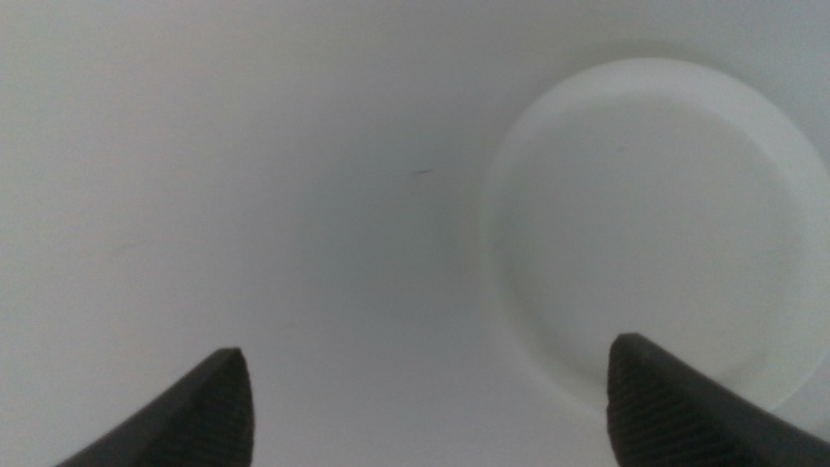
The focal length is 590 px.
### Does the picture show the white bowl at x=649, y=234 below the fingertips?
No.

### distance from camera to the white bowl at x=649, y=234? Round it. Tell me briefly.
I'd say 0.31 m.

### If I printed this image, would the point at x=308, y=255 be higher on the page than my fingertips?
Yes.

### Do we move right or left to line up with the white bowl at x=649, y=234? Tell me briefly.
Confirmed: right.

